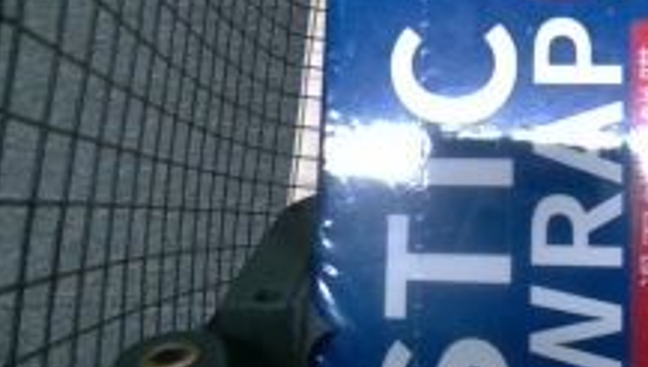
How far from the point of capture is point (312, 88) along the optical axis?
33.0cm

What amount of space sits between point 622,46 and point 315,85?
270 millimetres

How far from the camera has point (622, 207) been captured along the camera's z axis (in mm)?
62

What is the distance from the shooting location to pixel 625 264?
0.201 ft

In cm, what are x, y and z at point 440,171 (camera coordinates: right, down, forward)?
(1.2, -0.1, 6.6)

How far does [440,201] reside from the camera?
66mm

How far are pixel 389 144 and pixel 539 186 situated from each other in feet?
0.053

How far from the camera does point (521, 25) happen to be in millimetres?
66

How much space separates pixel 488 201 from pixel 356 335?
0.019 metres

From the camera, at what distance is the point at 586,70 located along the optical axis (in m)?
0.064

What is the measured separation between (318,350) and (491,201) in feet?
0.078

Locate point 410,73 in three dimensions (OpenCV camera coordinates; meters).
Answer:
(0.009, -0.012, 0.068)

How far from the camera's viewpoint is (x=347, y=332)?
0.068 meters

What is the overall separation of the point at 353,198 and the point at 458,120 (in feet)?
0.045

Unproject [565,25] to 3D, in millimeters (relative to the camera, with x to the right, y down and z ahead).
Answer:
(25, -17, 65)

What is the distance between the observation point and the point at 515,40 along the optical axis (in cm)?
6.6

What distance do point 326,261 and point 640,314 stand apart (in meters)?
0.033

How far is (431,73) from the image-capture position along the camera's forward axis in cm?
6.7
